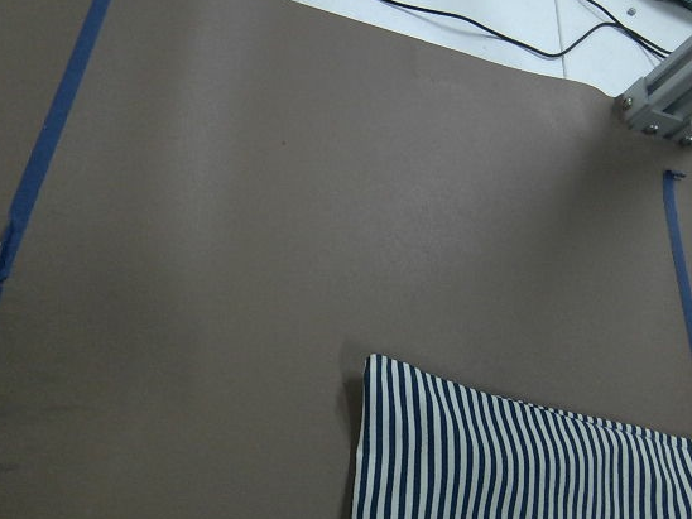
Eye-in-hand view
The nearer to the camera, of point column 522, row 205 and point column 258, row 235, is point column 258, row 235.
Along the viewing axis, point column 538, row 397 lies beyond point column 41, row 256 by 2.1 in.
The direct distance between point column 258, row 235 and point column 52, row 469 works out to 5.7 in.
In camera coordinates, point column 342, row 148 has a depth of 14.0 in.
